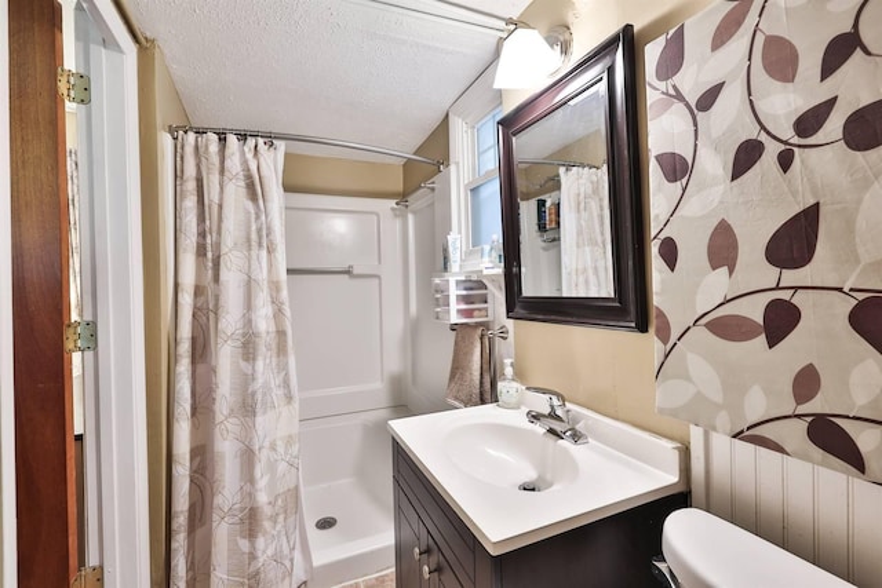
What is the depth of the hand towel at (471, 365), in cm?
154.7
